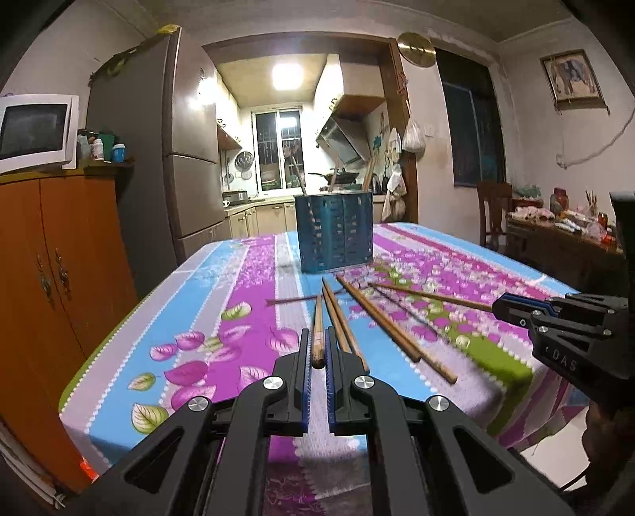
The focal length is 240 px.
What's the distance to point (294,151) from the camera position? No need to be exact.
~141 inches

Let me know the depth of point (128,411). No need to be exact.
~6 inches

which is deeper point (199,355) or point (331,117)
point (331,117)

Depth of point (320,416) from the viewer? No need to be exact.
~6 inches

depth of point (494,303)
No need to be exact.
~7 inches

how far away is point (188,388) from the camera in this shot
No need to be exact.
~7 inches

